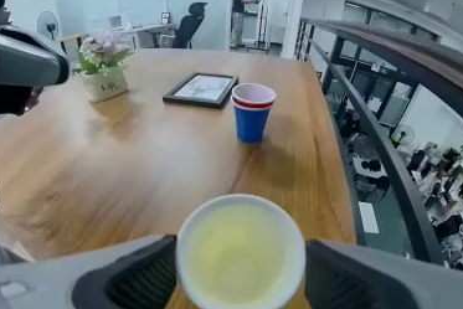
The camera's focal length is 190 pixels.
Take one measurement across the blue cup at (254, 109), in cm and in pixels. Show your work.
Actual size ≈ 11.0 cm
Edge pixels: (254, 83), (254, 143)
Size in pixels = 143 - 83 = 60 px
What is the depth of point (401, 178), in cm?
28.3
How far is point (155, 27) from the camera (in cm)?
243.9
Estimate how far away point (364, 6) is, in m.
4.093
